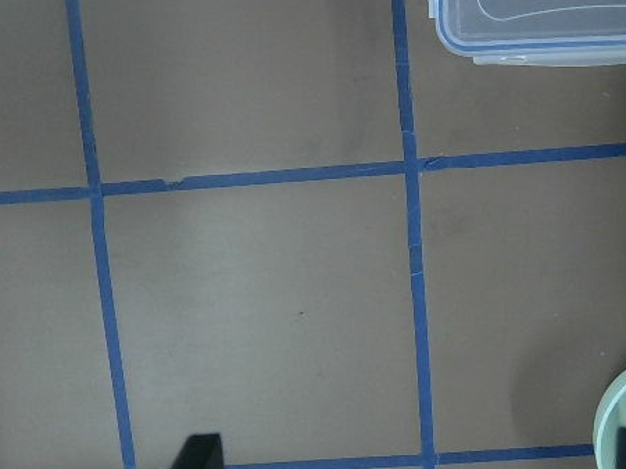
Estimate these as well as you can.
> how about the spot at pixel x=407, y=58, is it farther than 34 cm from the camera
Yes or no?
yes
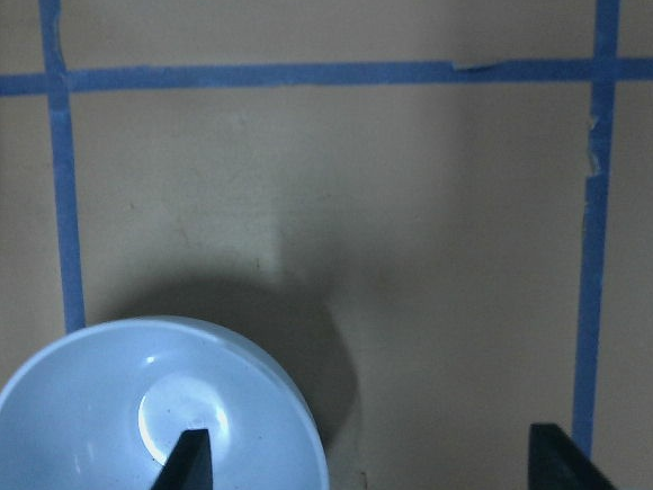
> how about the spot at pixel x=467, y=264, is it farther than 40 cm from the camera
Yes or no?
no
